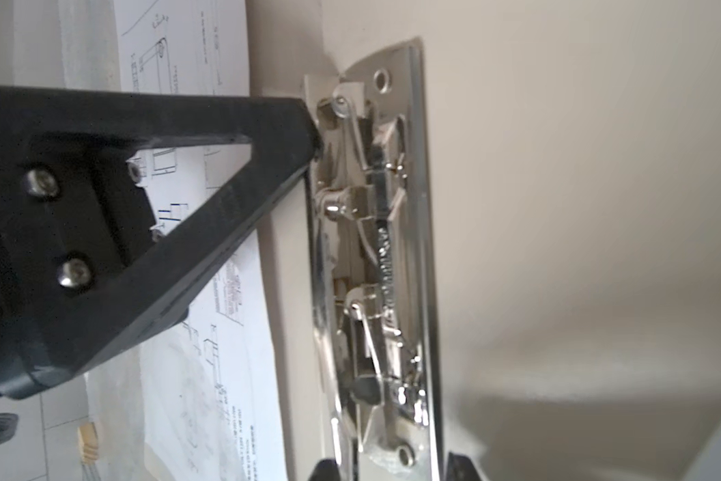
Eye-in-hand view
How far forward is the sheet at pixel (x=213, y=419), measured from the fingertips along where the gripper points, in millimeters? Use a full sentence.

Along the tool axis, the sheet at pixel (x=213, y=419) sits beyond the tool tip by 101 millimeters.

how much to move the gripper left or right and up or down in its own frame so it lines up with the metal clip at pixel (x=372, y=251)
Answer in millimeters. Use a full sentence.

The alignment correction needed for the metal clip at pixel (x=372, y=251) in gripper coordinates is 5 millimeters to the left and 24 millimeters up.

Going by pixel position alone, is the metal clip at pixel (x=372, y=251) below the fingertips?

No.

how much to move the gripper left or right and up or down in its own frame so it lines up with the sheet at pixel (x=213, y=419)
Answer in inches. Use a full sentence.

To line the gripper up with the sheet at pixel (x=213, y=419) in its own frame, it should move 3.5 inches to the left and 4.0 inches down.

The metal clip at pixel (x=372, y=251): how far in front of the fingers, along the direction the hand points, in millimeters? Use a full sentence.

To be level with the metal clip at pixel (x=372, y=251), the gripper must still advance 43 millimeters.

